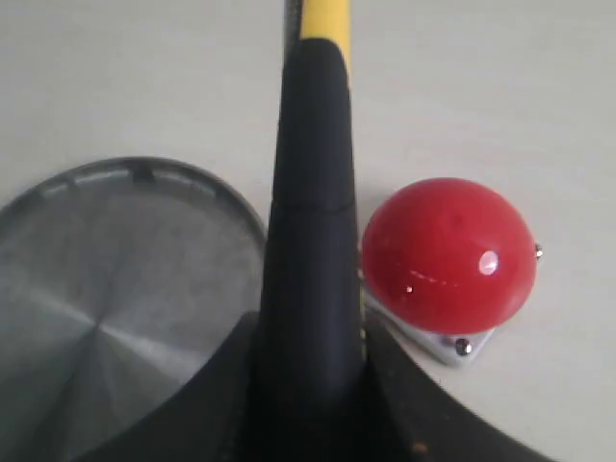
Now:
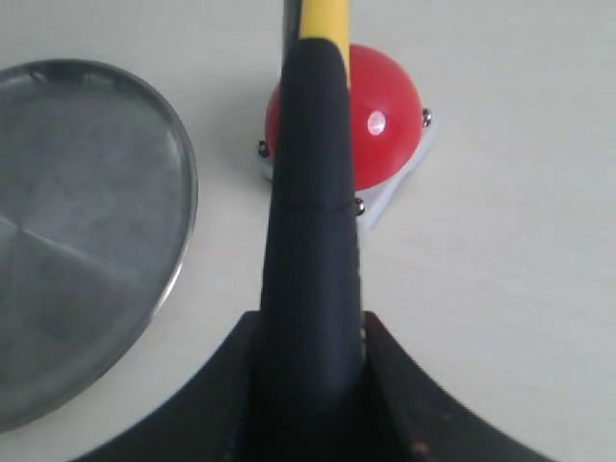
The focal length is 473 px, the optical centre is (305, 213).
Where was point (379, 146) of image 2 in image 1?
[491, 286]
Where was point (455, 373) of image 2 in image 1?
out of view
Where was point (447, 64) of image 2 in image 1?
[544, 177]
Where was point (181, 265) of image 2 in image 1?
hidden
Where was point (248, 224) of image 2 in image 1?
hidden
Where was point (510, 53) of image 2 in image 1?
out of view
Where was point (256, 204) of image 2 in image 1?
hidden
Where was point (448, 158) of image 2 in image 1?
[550, 284]
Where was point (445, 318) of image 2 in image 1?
out of view
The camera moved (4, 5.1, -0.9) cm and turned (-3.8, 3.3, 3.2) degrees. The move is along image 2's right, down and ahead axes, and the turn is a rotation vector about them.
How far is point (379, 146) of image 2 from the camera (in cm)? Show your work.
Match in image 1: (491, 286)
Lens distortion: small
With the camera's turn undone = (491, 286) rotated by (3.8, -3.3, -3.2) degrees = (462, 244)
Disparity in y = 244 - 146 = 98 px
Pixels from centre = 244 - 213 = 31 px
Depth = (focal length * move down - pixels from centre * move ahead) / disparity = (473 * 5.1 - 31 * (-0.9)) / 98 = (2412.3 - (-27.9)) / 98 = 2440.2 / 98 = 24.9 cm
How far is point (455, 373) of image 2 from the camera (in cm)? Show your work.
Match in image 1: out of view, so can't triangulate
Depth by eye ≈ 25.4 cm
